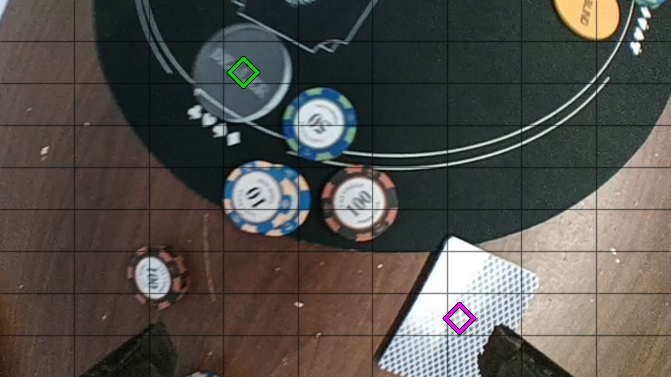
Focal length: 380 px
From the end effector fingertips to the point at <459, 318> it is 13 centimeters.
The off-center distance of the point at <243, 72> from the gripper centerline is 5 centimeters left.
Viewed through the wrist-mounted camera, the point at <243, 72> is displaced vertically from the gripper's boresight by 4 centimeters up.
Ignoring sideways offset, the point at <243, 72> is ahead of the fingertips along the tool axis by 15 centimeters.
